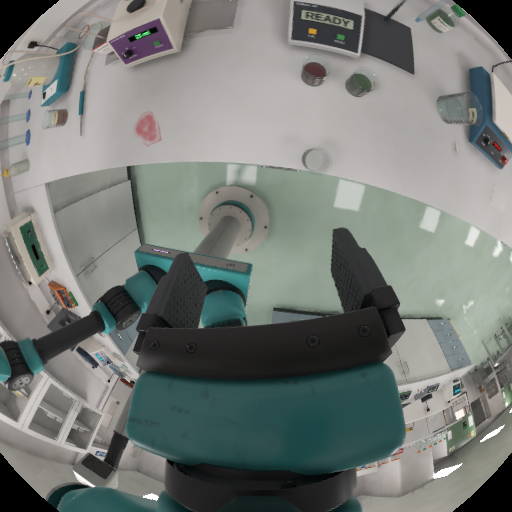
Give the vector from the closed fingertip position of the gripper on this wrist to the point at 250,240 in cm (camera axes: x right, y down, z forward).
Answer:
(-4.6, -12.1, 132.6)

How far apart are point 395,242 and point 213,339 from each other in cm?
173.2

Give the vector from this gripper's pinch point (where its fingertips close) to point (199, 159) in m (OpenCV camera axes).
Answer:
(-0.141, -0.238, 0.287)

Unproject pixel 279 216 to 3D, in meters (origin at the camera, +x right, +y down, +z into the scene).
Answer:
(0.170, -0.285, 1.377)

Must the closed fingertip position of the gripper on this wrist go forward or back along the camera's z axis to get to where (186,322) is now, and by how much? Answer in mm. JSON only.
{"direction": "back", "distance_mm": 22}

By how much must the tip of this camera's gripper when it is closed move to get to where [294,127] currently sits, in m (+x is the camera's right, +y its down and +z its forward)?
(0.080, -0.286, 0.225)

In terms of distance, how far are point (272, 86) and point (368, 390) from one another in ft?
1.607

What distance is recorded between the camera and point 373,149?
34.7 centimetres

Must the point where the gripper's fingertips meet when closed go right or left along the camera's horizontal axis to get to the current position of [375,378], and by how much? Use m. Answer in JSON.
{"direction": "right", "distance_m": 0.030}

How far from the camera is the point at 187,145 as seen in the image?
15.82 inches

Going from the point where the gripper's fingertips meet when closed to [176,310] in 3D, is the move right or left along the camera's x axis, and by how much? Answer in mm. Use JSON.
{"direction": "left", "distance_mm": 49}

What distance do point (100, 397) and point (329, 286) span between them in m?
3.116

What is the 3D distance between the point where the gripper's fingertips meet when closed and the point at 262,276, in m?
1.553

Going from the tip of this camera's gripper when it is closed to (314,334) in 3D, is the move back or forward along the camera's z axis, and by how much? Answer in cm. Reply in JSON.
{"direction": "back", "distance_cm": 7.3}

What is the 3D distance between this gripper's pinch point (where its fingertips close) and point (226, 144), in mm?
378

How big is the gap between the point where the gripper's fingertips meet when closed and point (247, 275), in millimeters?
524

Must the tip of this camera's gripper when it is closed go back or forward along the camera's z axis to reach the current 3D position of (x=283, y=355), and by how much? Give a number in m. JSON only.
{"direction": "back", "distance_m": 0.076}

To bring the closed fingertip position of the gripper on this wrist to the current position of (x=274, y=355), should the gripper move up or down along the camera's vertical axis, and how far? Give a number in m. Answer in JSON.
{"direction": "down", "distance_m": 0.027}

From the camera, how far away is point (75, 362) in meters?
1.215

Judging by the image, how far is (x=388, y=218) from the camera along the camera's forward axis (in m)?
1.242
